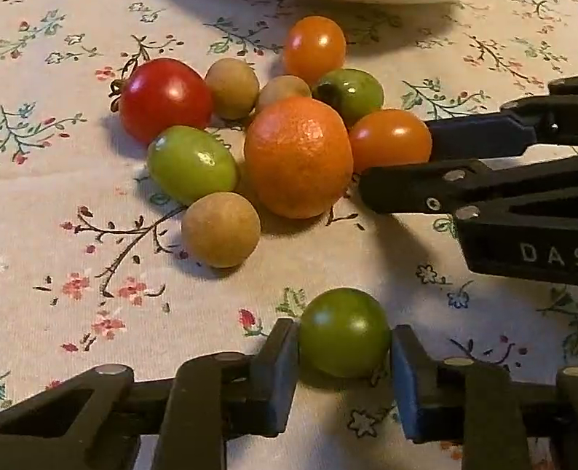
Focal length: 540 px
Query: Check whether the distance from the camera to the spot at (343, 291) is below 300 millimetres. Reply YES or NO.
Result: YES
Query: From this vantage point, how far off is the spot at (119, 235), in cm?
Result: 18.5 centimetres
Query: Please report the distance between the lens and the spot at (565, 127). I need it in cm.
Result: 18.4 centimetres
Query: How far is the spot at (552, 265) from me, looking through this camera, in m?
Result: 0.123 metres
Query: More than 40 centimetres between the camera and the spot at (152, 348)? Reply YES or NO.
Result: NO
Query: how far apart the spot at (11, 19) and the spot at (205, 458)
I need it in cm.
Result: 28.2 centimetres
